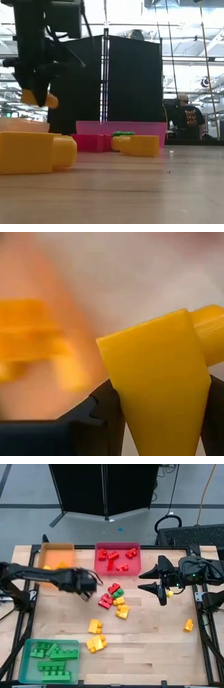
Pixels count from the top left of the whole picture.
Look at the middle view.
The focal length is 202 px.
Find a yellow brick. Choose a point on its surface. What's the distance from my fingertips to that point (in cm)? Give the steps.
Where the fingertips would meet: pixel (154, 381), depth: about 11.0 cm
Yellow brick: pixel (168, 365), depth: about 7.8 cm
Ahead = object depth - fingertip depth = 7.8 - 11.0 = -3.2 cm
Right of the fingertips: about 0.3 cm
Down from the fingertips: about -1.2 cm
Straight-line distance = sqrt(ahead^2 + right^2 + down^2) = sqrt((-3.2)^2 + 0.3^2 + (-1.2)^2) = 3.4 cm
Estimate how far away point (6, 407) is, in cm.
25.2
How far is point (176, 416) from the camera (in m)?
0.082
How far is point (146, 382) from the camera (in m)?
0.079
